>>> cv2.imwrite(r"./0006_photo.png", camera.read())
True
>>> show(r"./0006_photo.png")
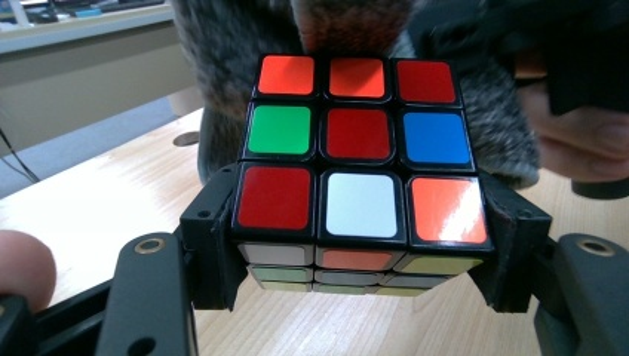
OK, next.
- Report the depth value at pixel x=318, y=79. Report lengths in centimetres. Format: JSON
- {"result_cm": 9}
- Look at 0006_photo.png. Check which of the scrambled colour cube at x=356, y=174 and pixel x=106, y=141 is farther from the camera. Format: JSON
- {"result": "pixel x=106, y=141"}
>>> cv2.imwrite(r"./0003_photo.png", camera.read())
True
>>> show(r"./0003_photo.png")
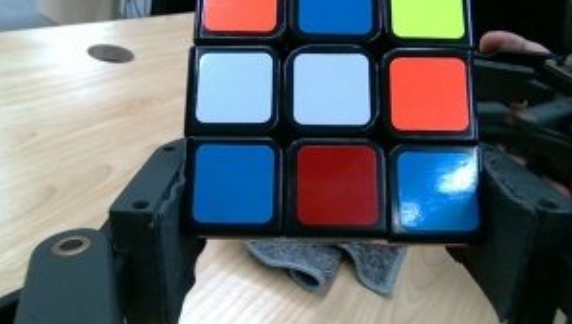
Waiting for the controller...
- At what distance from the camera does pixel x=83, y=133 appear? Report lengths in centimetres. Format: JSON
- {"result_cm": 33}
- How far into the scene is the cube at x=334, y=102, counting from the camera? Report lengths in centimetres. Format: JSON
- {"result_cm": 9}
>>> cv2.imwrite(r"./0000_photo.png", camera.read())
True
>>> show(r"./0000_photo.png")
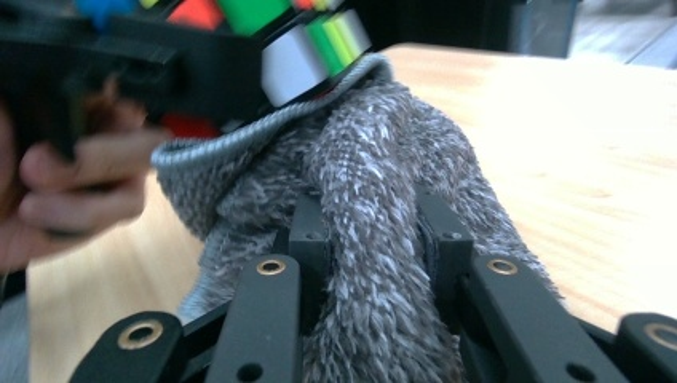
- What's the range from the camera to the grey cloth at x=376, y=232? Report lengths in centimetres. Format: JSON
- {"result_cm": 7}
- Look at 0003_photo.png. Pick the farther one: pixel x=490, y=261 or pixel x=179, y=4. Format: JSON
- {"result": "pixel x=179, y=4"}
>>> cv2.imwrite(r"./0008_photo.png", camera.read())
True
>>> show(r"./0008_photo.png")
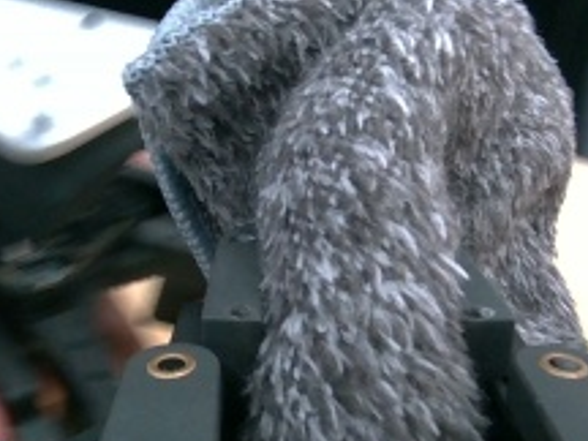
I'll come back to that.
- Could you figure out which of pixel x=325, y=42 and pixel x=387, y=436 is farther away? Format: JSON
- {"result": "pixel x=325, y=42"}
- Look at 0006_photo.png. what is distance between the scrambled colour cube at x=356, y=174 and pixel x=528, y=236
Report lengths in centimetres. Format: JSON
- {"result_cm": 4}
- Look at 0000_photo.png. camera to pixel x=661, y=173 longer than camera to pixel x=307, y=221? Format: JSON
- {"result": true}
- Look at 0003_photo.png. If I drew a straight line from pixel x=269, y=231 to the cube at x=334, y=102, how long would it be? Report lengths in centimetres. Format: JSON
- {"result_cm": 3}
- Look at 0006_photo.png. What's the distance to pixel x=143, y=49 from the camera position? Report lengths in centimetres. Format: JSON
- {"result_cm": 152}
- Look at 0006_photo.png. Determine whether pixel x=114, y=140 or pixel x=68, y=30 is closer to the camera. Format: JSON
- {"result": "pixel x=68, y=30"}
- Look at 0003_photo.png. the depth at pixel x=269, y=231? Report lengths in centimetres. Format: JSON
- {"result_cm": 9}
